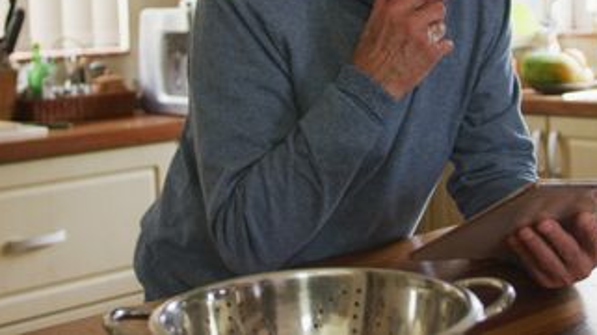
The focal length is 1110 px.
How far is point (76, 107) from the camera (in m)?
3.21
